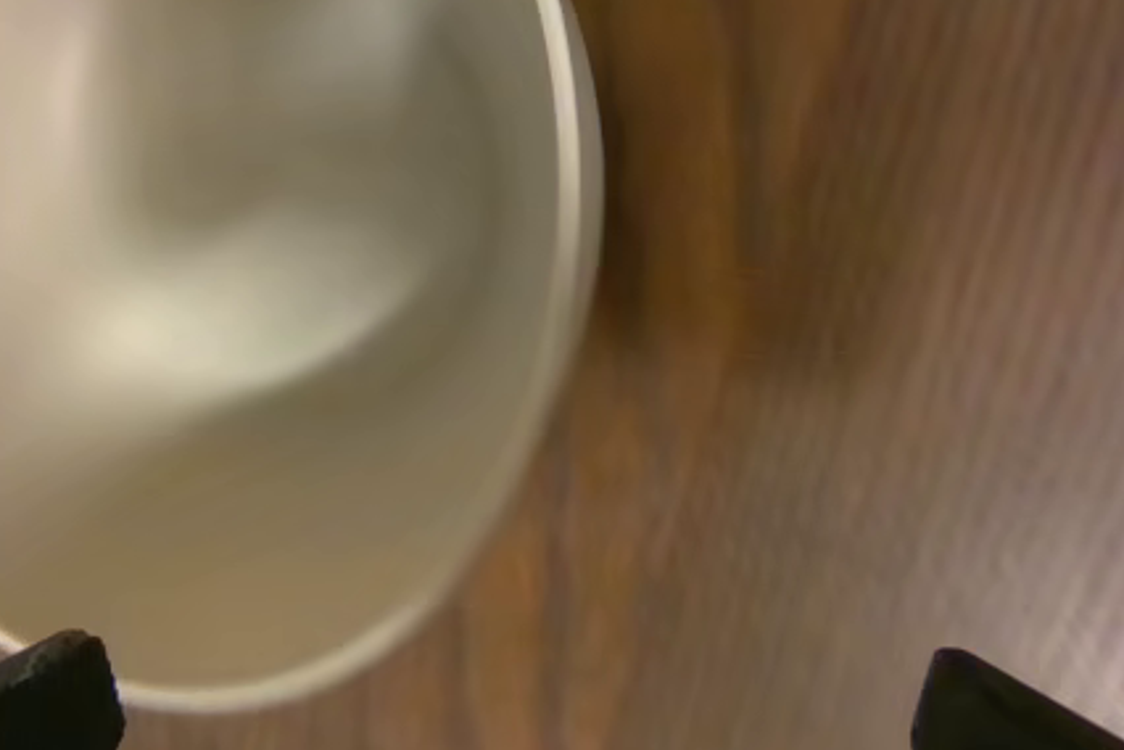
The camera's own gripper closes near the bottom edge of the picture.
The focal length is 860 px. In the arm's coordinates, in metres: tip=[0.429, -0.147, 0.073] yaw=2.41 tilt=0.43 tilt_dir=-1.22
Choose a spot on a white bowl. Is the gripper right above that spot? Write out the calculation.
White bowl: at (156, 178)
Going straight down, the gripper lands at: (664, 488)
Offset right in the picture ~ -0.123 m
Offset up in the picture ~ 0.060 m
Picture right, in the arm's axes = (cos(yaw), sin(yaw)) = (cos(2.41), sin(2.41)) = (-0.744, 0.668)
Picture up, in the arm's axes = (-sin(yaw), cos(yaw)) = (-0.668, -0.744)
Move = offset right * picture right + offset up * picture up = -0.123 * (-0.744, 0.668) + 0.060 * (-0.668, -0.744) = (0.051, -0.127) m
Goal = tip + move = (0.429, -0.147) + (0.051, -0.127) = (0.480, -0.274) m
Length of the move = sqrt(0.051**2 + (-0.127)**2) = 0.137 m
Lined up (within 0.02 m)? 0.137 >= 0.02, so no
